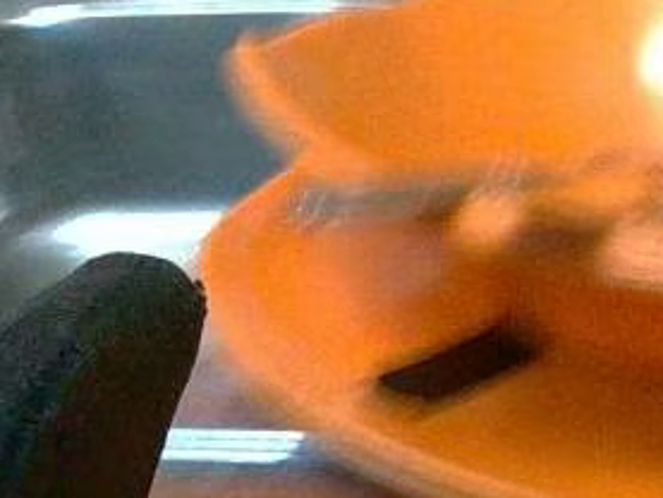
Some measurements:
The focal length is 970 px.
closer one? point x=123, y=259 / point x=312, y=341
point x=123, y=259
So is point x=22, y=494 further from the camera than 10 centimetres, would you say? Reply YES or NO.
NO
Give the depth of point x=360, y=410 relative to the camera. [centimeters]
19.1 centimetres
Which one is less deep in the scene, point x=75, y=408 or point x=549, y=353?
point x=75, y=408
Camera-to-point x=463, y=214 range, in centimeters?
15.9 centimetres
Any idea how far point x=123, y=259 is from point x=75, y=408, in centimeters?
2.4 centimetres
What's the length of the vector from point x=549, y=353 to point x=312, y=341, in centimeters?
5.3 centimetres
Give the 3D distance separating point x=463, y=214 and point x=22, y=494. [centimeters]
10.1 centimetres
